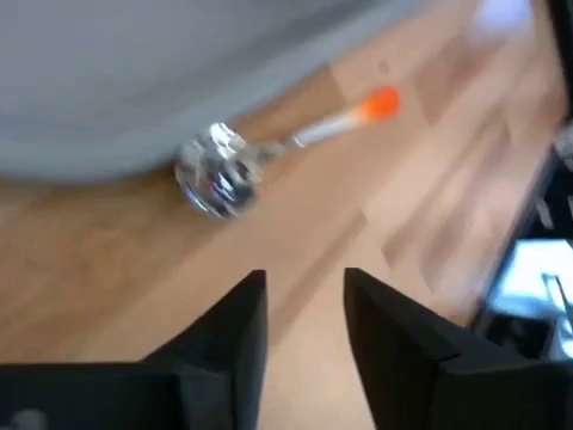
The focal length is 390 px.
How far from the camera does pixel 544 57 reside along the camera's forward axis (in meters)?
0.471

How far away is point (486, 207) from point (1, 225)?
34.4 cm

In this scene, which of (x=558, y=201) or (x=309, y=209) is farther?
(x=558, y=201)

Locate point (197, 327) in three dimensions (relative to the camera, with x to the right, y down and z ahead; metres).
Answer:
(-0.016, 0.021, 0.070)

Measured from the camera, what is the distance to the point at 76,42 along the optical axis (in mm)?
124

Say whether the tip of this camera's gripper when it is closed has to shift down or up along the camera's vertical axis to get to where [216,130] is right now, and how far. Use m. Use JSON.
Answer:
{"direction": "up", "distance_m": 0.053}

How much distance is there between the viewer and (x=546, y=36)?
0.478 m

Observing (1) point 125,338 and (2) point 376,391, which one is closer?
(2) point 376,391

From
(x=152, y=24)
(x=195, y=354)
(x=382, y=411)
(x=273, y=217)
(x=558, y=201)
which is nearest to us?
(x=195, y=354)

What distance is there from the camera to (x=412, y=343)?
2.60 inches

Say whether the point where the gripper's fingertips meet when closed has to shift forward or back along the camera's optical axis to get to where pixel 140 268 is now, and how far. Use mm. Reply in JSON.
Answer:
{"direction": "forward", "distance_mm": 25}

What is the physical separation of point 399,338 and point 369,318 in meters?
0.015

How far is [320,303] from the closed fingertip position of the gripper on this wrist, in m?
0.091

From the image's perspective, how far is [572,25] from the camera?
49.5cm

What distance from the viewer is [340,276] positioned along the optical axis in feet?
0.682

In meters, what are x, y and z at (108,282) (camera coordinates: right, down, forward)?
(-0.060, 0.023, 0.128)

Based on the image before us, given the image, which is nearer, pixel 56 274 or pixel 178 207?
pixel 56 274

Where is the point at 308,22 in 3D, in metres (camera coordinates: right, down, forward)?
(0.011, -0.097, 0.195)

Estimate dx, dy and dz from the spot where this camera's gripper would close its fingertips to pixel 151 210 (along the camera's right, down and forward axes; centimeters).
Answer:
(-5.5, -2.2, 2.9)

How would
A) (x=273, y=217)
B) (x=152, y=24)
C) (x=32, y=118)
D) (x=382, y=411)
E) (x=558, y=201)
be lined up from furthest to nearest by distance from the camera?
(x=558, y=201)
(x=273, y=217)
(x=152, y=24)
(x=32, y=118)
(x=382, y=411)

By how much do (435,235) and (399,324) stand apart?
22.1 cm

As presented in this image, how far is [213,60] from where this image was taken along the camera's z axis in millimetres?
160

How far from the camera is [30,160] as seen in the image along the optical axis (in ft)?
0.344

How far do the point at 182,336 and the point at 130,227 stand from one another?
0.255ft

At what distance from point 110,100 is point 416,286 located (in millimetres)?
211

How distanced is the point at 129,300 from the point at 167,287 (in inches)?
0.58

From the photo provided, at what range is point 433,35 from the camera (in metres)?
0.291
